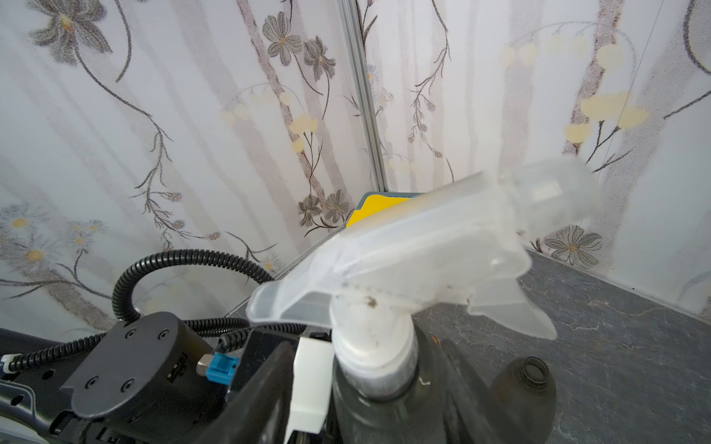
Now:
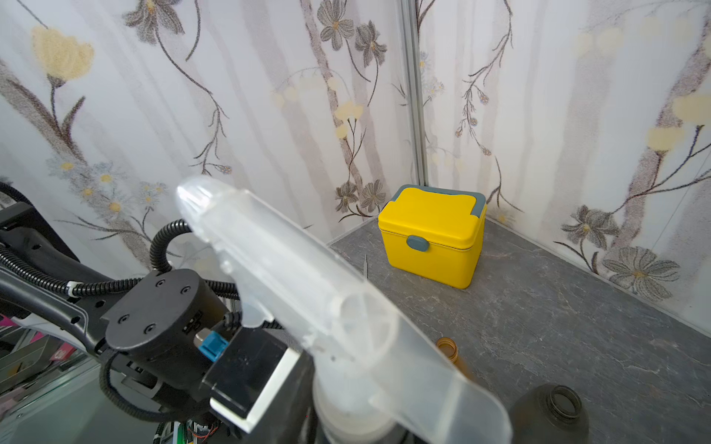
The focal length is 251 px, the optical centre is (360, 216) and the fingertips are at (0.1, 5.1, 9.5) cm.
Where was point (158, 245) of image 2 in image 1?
[121, 291]
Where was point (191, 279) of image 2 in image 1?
[168, 322]
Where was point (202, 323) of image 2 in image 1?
[187, 366]
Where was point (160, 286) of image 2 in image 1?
[131, 337]
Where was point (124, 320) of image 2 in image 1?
[93, 383]
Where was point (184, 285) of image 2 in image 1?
[161, 329]
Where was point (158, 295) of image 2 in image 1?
[131, 347]
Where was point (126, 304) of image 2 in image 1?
[91, 366]
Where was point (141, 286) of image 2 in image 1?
[106, 341]
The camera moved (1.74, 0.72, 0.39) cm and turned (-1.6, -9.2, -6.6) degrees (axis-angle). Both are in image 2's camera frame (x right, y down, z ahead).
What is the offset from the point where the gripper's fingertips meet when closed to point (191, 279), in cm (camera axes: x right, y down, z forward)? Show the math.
In image 1: (168, 322)
Lens distortion: small
Without the rotation = (168, 322) rotated by (1.6, 9.2, 6.6) degrees = (218, 286)
Parallax in x = 218 - 191 = 27 px
Pixels from centre = 218 - 360 = -142 px
Depth = (focal length * move right - pixels from centre * move ahead) / parallax = (251 * 1.74 - (-142) * 0.39) / 27 = (436.74 - (-55.38)) / 27 = 492.12 / 27 = 18.2 cm
Right of the camera: about -12.3 cm
Down from the camera: about 4.3 cm
From the fingertips = (right, down, depth) - fingertips = (-12.3, 4.3, 18.2) - (0.1, 5.1, 9.5) = (-12.4, -0.8, 8.7) cm
Between the fingers? no
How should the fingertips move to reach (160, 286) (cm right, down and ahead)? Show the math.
In image 1: (131, 337)
Lens distortion: small
Without the rotation = (131, 337) rotated by (1.6, 9.2, 6.6) degrees = (188, 293)
Parallax in x = 188 - 160 = 28 px
Pixels from centre = 188 - 360 = -172 px
Depth = (focal length * move right - pixels from centre * move ahead) / parallax = (251 * 1.74 - (-172) * 0.39) / 28 = (436.74 - (-67.08)) / 28 = 503.82 / 28 = 18.0 cm
Right of the camera: about -14.4 cm
Down from the camera: about 4.8 cm
From the fingertips = (right, down, depth) - fingertips = (-14.4, 4.8, 18.0) - (0.1, 5.1, 9.5) = (-14.5, -0.3, 8.5) cm
Between the fingers? no
